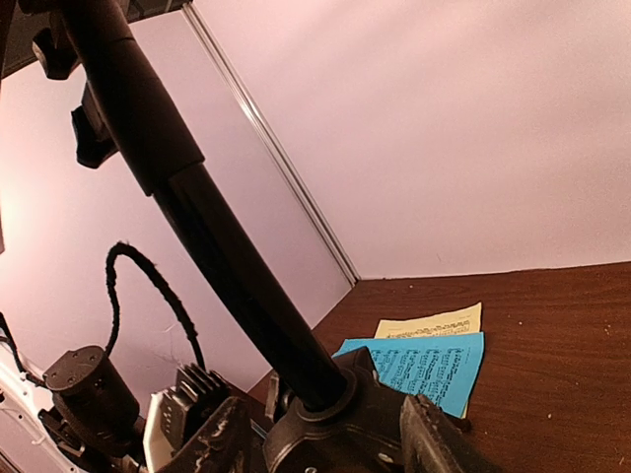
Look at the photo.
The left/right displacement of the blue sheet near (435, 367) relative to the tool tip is 6.9 inches right.
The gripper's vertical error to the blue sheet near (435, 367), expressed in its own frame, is 11.3 inches down.
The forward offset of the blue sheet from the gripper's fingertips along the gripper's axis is 11.3 inches.
